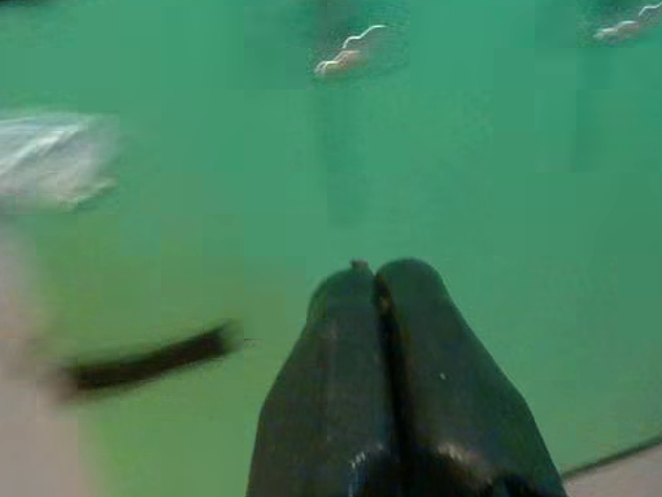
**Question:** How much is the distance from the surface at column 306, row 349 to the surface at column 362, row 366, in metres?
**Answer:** Straight line: 0.01 m.

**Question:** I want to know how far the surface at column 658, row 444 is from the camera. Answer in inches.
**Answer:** That's 14 in.

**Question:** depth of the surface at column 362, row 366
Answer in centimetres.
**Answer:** I'd say 7 cm.

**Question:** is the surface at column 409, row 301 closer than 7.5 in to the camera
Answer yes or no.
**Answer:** yes

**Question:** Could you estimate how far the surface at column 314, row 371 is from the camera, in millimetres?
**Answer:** Maybe 67 mm.

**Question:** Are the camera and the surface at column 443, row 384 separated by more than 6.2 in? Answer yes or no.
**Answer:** no

